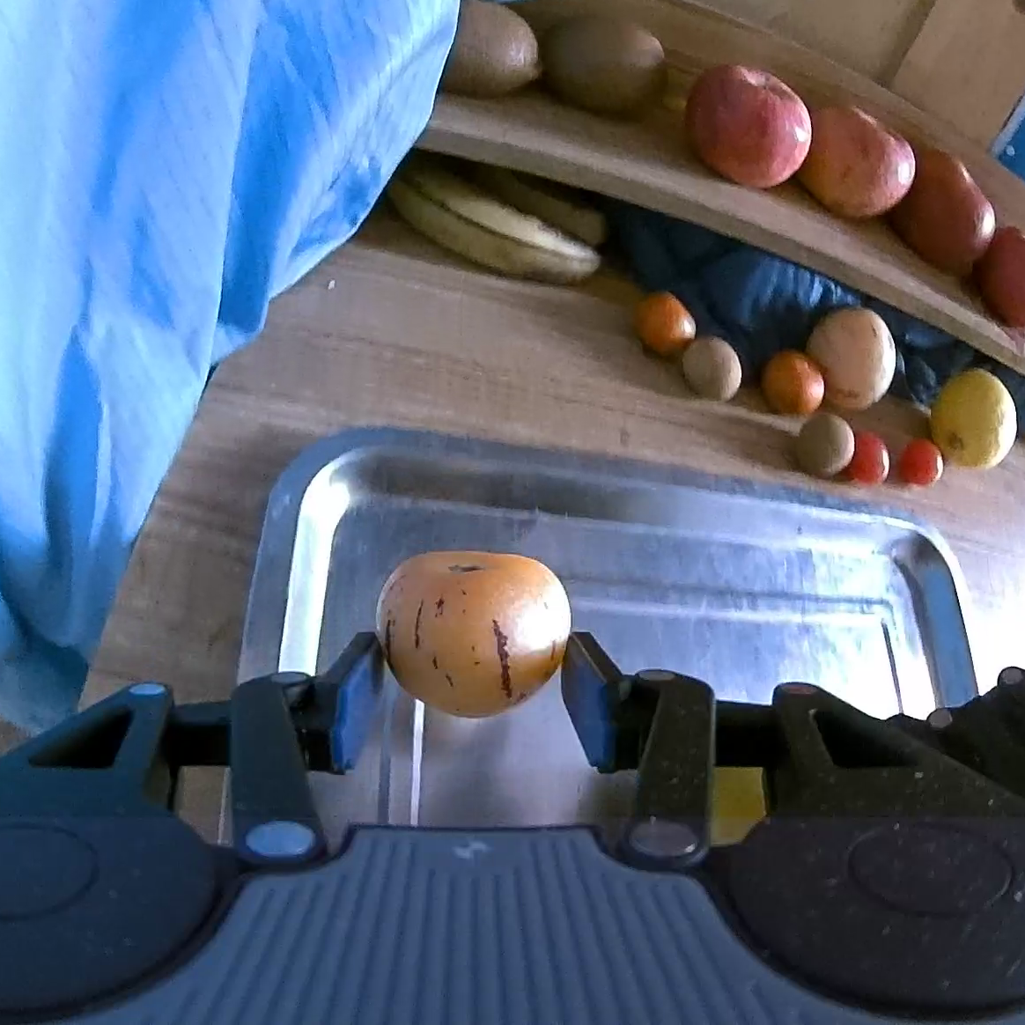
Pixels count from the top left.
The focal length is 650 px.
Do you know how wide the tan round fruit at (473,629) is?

~4.1 cm

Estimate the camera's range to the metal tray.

~24.0 cm

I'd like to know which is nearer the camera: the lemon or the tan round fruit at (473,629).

the tan round fruit

